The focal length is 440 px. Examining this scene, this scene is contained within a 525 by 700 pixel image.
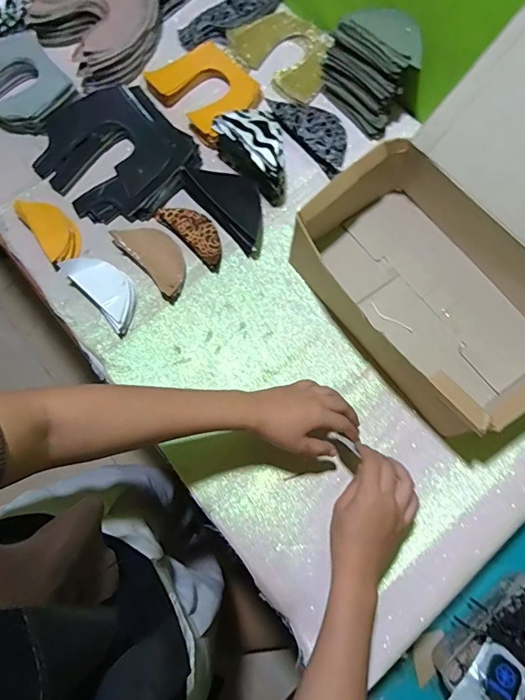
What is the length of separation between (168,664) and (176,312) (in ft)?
1.362

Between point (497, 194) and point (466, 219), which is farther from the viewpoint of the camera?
point (466, 219)

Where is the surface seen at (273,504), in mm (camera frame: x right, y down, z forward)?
(14, 186, 531)

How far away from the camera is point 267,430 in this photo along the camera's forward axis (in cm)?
45.5

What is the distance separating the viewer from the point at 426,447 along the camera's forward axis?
55.0 centimetres

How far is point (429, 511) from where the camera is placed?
0.527 m

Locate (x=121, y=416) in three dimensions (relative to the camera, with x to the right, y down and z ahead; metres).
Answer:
(-0.121, 0.057, 0.380)

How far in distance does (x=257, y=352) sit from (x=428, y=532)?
299mm

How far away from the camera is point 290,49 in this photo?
0.721m

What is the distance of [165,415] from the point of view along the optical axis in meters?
0.403

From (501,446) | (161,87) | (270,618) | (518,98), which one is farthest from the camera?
(270,618)

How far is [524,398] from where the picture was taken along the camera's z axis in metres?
0.461

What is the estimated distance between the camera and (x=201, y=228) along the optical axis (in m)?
0.608

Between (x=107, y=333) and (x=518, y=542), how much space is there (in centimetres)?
64.5

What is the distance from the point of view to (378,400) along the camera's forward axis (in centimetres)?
57.2

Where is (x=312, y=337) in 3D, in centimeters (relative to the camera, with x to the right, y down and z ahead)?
(6.7, -1.7, 59.1)

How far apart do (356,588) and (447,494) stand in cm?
19.6

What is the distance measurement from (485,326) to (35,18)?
80.4 cm

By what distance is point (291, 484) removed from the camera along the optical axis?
537 mm

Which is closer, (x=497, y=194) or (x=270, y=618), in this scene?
(x=497, y=194)

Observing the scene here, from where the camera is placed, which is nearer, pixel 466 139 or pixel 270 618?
pixel 466 139

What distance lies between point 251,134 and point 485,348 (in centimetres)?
41.8

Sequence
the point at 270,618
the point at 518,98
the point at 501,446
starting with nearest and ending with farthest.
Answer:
the point at 518,98 < the point at 501,446 < the point at 270,618
